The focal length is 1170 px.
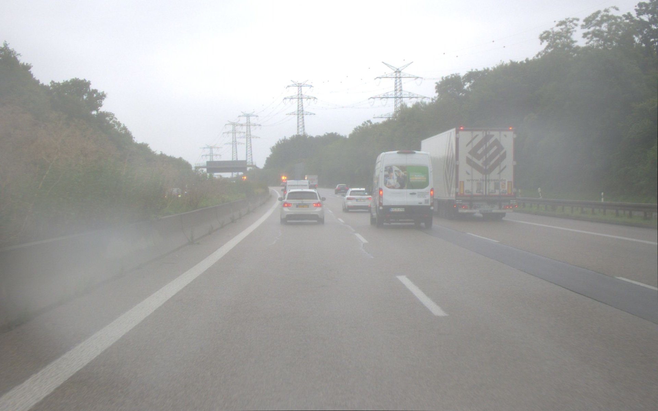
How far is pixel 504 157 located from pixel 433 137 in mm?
3104

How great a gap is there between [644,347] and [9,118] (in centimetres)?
906

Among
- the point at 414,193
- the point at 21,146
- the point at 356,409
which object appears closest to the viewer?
the point at 356,409

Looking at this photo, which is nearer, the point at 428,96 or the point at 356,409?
the point at 356,409

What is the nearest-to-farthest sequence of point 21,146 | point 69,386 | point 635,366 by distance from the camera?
1. point 69,386
2. point 635,366
3. point 21,146

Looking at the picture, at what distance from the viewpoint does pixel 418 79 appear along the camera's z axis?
49019 millimetres

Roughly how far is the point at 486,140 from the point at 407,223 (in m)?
10.1

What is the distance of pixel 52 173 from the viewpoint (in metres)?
18.3

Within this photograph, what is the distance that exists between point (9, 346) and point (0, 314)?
912 mm

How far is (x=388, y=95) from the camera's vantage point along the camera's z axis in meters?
49.0

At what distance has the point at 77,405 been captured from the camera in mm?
8143

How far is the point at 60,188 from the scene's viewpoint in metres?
17.7

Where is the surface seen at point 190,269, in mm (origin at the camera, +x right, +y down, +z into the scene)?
(-2538, 1248, 21820)

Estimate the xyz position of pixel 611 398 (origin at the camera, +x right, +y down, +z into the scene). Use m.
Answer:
(2.07, 1.43, 8.56)

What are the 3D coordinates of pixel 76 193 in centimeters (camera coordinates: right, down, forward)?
(-370, -12, 1741)

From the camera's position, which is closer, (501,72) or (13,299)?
(13,299)

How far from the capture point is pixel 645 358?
10544mm

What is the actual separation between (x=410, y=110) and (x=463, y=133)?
2.39 metres

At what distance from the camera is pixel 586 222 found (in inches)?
1910

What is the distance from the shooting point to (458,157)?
49062mm

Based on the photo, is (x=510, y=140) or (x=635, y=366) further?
(x=510, y=140)

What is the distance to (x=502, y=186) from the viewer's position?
48977mm

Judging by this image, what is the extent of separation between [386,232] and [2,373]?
131ft
